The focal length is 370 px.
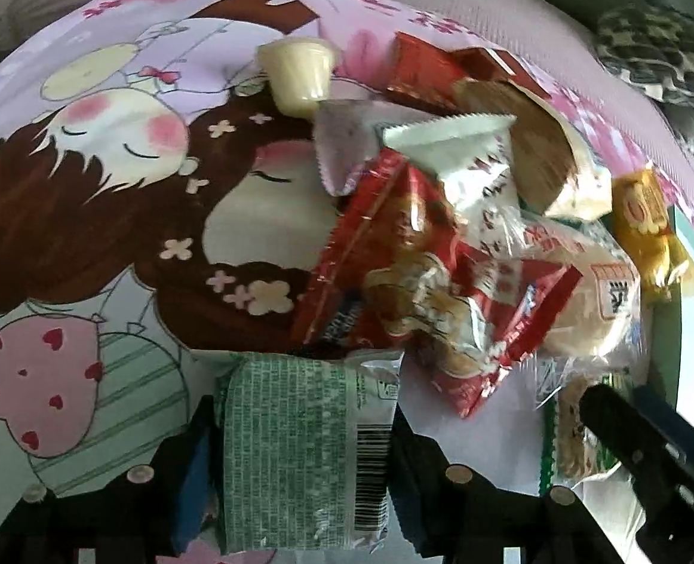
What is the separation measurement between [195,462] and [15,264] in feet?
0.424

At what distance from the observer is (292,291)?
0.479 feet

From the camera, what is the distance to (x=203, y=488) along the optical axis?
7.8 centimetres

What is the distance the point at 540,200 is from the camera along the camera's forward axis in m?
0.141

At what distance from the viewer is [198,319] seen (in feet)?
0.433

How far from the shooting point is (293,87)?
17.4 centimetres

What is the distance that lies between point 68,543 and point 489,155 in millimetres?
192

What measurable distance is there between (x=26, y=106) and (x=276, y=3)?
0.688ft

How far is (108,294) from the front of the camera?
0.126m

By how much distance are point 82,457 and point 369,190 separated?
5.54 inches

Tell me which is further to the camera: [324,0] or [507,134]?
[324,0]

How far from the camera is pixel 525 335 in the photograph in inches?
4.58

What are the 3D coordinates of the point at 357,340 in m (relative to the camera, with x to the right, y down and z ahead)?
(0.004, 0.021, 0.129)

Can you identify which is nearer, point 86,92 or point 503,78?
point 86,92

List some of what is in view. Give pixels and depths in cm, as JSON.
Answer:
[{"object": "cartoon-printed cloth", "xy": [17, 236], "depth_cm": 12.0}, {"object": "green packet", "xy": [291, 451], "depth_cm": 9.2}]

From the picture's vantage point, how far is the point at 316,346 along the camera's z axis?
0.133m

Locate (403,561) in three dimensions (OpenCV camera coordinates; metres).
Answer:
(0.026, 0.104, 0.109)
